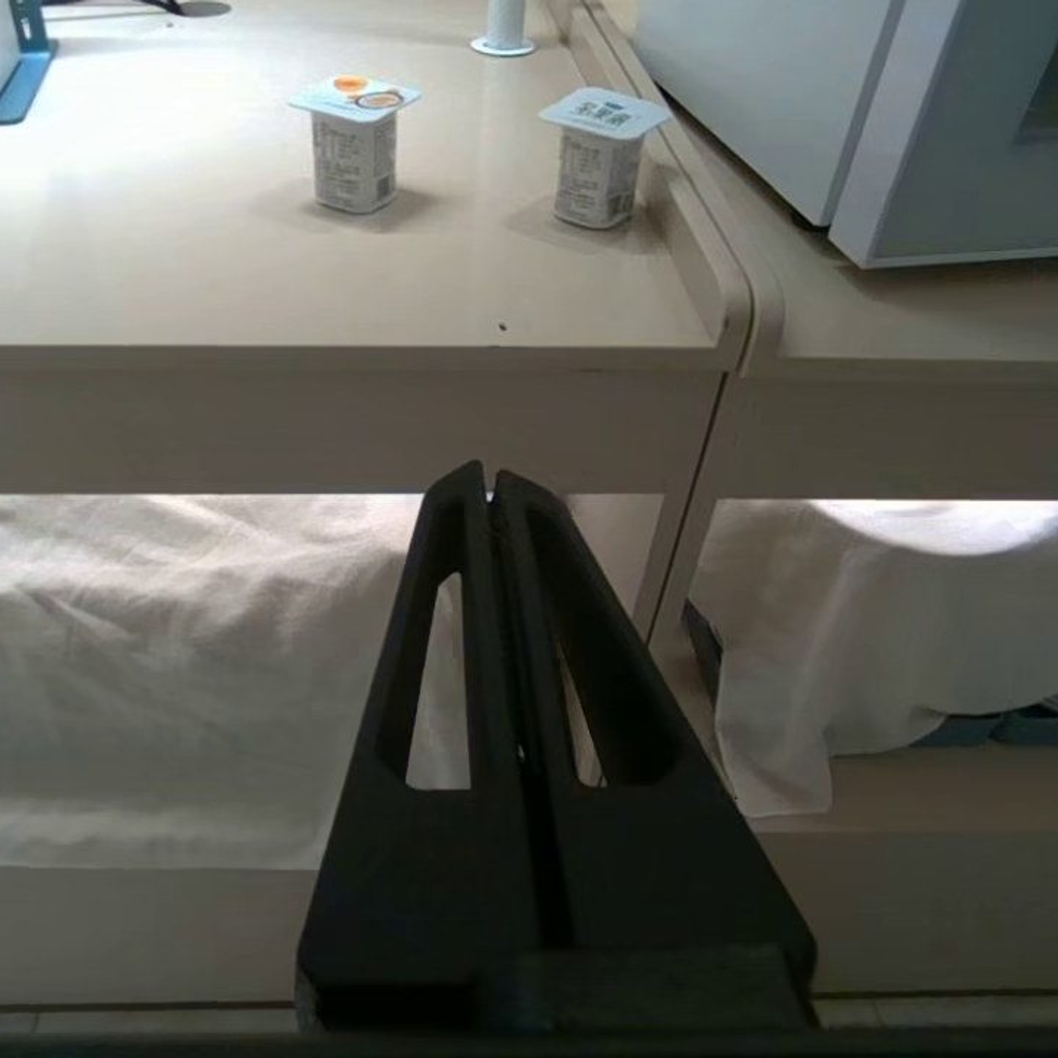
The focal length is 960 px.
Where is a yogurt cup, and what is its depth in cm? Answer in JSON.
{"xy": [356, 105], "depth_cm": 54.9}
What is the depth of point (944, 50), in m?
0.443
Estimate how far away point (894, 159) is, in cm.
48.2
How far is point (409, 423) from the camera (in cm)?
50.4
